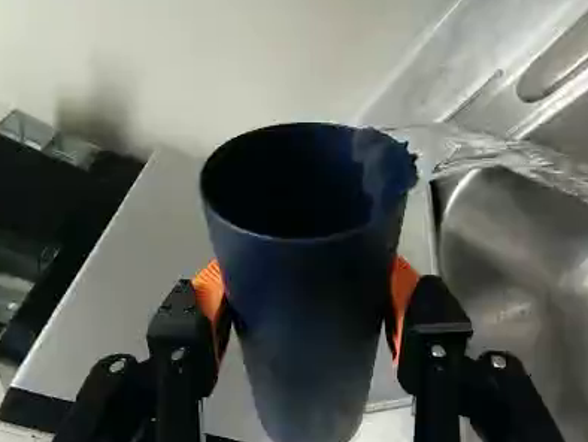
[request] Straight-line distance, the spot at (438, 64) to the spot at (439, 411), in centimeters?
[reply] 42.5 centimeters
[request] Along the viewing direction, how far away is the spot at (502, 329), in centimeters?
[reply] 35.6 centimeters
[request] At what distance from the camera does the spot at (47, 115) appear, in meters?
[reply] 0.626 meters
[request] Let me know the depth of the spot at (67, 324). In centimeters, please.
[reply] 37.1 centimeters
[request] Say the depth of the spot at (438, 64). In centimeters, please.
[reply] 42.3 centimeters
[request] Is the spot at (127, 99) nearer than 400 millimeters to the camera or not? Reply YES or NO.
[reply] NO
